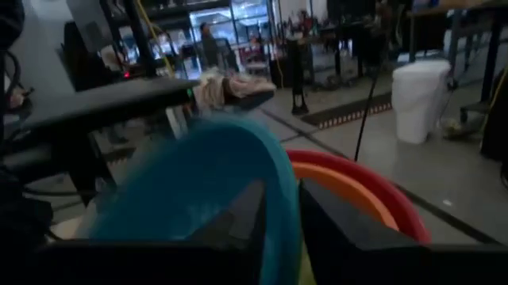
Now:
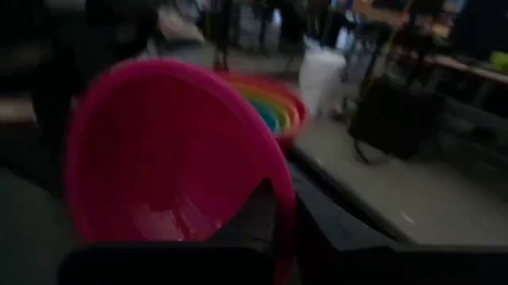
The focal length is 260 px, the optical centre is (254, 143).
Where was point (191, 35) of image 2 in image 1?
[261, 87]
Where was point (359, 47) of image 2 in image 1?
[464, 42]
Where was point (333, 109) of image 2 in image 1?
[448, 127]
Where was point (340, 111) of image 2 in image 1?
[460, 127]
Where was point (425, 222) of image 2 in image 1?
out of view
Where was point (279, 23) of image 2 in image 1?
[353, 49]
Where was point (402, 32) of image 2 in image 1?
out of view
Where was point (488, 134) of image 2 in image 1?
out of view
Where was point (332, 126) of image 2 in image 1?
[454, 148]
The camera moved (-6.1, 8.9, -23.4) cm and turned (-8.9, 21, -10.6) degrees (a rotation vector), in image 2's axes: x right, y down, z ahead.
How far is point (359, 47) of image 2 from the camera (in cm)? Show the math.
In image 1: (464, 42)
Lens distortion: small
With the camera's turn undone = (464, 42) rotated by (8.9, -21, 10.6) degrees = (360, 46)
Disparity in x = 360 - 359 = 1 px, too small to triangulate
Estimated depth ~ 325.5 cm
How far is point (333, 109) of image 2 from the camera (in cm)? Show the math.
In image 1: (448, 127)
Lens distortion: small
With the camera's turn undone = (448, 127) rotated by (8.9, -21, 10.6) degrees = (332, 114)
Disparity in y = 114 - 109 = 5 px, too small to triangulate
Estimated depth ~ 253.8 cm
